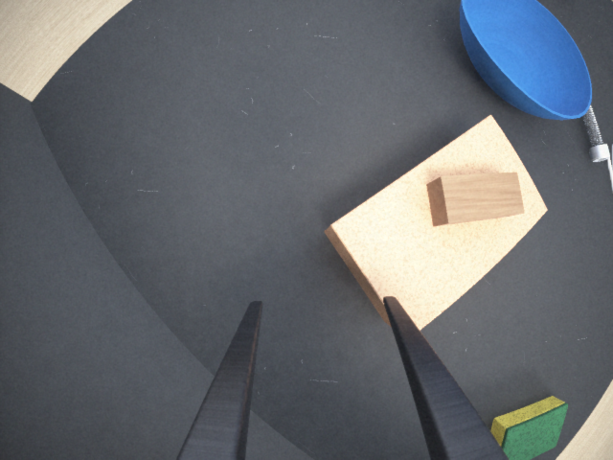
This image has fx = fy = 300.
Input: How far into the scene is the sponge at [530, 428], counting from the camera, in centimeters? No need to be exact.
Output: 20 centimeters.
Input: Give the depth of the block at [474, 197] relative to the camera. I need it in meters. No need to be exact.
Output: 0.17 meters.
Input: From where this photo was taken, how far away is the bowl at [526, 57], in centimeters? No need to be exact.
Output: 26 centimeters.
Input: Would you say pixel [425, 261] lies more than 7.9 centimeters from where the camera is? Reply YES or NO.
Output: YES.
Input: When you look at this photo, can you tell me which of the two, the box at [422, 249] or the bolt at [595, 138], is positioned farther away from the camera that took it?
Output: The bolt.
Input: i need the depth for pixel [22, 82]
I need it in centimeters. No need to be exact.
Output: 99 centimeters.
